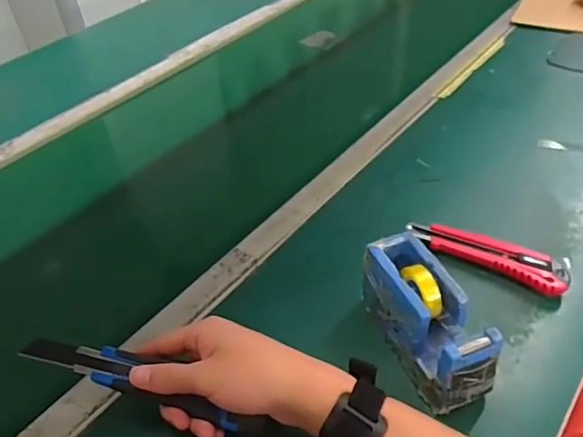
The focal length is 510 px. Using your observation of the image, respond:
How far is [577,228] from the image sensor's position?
56.4 cm

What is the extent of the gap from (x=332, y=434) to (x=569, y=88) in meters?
0.661

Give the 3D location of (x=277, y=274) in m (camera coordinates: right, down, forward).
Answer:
(-0.015, 0.059, 0.544)

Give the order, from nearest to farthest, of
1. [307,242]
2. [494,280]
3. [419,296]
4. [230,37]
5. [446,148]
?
[419,296], [494,280], [307,242], [446,148], [230,37]

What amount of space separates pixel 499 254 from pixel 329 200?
19.4cm

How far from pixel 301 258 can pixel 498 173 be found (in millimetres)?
270

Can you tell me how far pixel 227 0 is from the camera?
79.81 inches

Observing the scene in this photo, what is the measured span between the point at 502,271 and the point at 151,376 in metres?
0.342

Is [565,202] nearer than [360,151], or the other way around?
[565,202]

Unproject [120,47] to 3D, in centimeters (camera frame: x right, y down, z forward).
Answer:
(-67.1, -67.3, 197.6)

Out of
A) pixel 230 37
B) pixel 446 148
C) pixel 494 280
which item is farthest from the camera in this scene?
pixel 230 37

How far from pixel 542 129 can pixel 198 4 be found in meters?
1.657

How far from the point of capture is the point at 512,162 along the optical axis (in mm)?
650

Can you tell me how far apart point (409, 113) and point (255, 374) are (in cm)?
49.3

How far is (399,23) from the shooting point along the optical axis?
1603mm

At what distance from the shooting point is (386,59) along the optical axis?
5.239ft

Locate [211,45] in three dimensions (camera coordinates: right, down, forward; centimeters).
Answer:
(-15.3, -33.2, 97.2)

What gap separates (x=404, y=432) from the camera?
328 mm

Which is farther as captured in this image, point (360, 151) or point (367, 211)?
point (360, 151)

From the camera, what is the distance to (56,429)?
1.366 feet

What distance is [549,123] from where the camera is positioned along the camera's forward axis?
709 millimetres

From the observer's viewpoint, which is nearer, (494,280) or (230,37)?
(494,280)

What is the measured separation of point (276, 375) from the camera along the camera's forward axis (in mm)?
361
